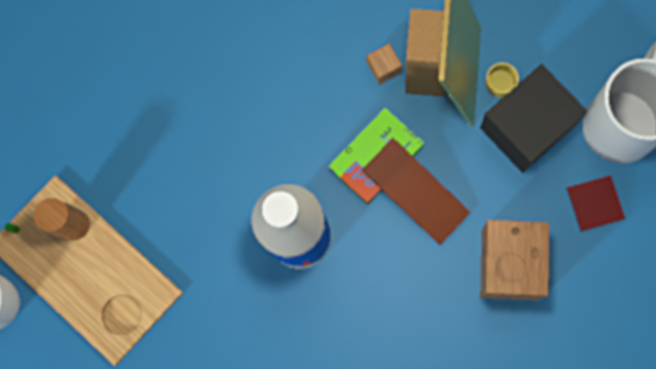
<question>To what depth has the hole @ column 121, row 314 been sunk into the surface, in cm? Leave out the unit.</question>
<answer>0.8</answer>
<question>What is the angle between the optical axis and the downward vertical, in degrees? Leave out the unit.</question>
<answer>12</answer>
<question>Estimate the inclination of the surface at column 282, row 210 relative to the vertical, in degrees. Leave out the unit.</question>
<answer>90</answer>
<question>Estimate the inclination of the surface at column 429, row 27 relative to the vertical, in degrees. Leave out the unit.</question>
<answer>90</answer>
